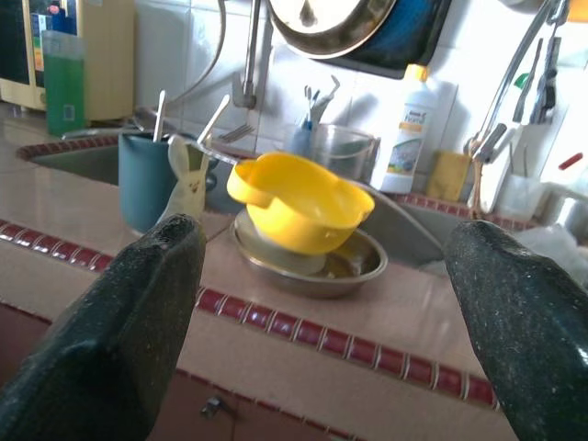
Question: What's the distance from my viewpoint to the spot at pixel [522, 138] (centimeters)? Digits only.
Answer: 64.5

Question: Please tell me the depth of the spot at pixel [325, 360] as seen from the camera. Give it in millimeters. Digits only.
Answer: 261

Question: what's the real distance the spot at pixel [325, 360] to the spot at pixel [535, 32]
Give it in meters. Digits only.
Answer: 0.611

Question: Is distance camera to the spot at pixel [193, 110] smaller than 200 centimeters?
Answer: Yes.

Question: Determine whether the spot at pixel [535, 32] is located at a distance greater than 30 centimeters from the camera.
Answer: Yes.

